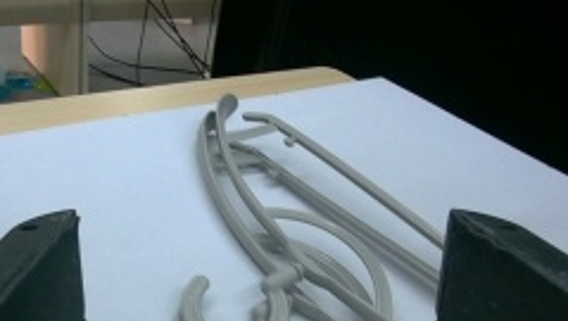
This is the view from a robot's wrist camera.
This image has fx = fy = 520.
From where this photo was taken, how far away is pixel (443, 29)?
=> 121.0 cm
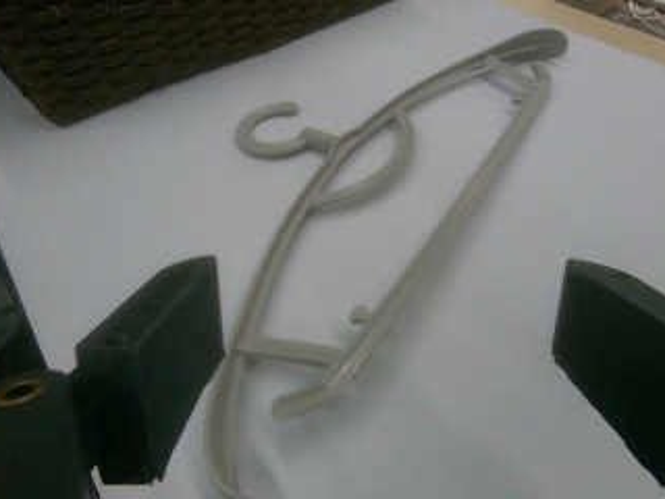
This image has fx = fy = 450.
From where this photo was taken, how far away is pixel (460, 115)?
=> 34.6 cm
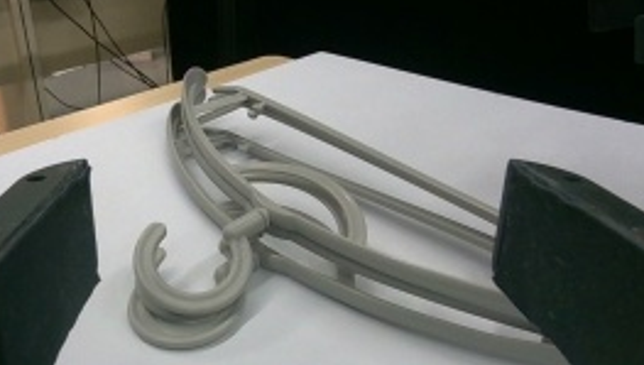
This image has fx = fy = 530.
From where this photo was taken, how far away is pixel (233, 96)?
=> 44.0 cm
